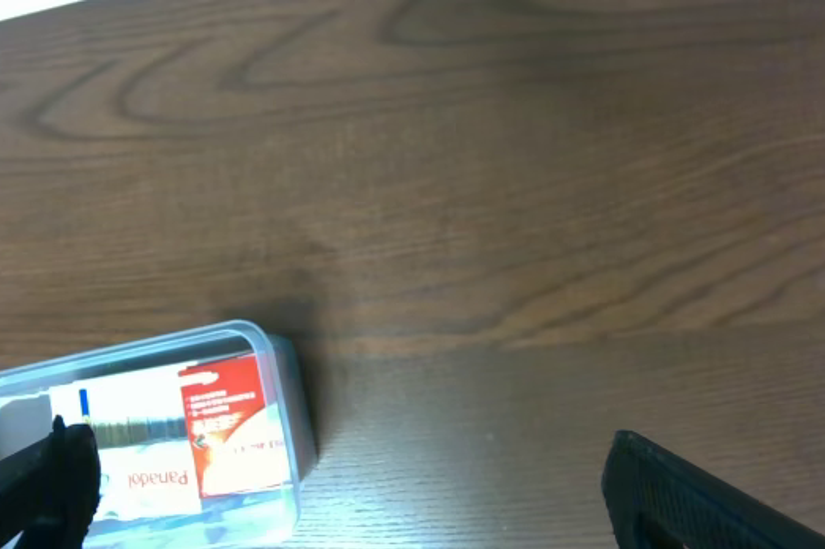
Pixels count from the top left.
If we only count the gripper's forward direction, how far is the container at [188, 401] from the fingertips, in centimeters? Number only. 20.8
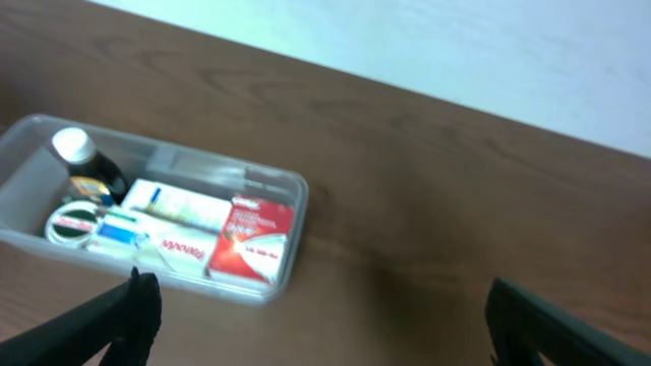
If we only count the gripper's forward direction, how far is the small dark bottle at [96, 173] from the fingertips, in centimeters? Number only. 25.3
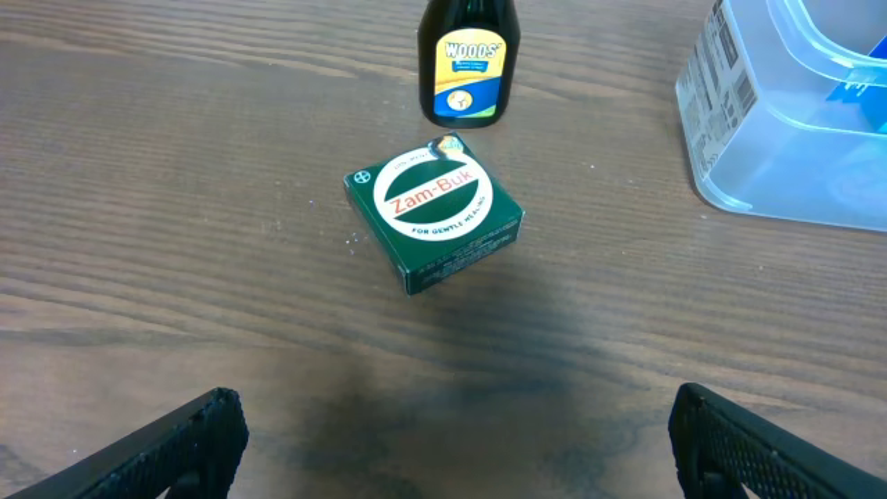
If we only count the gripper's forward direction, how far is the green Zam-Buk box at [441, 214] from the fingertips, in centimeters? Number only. 12.5
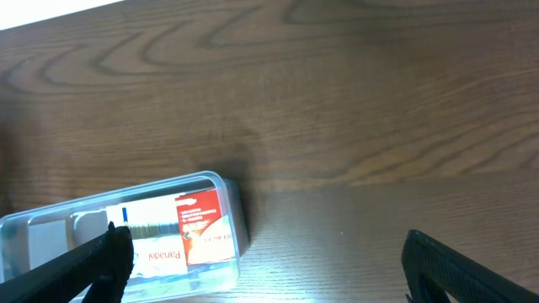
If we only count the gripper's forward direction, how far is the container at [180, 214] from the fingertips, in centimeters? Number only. 20.8
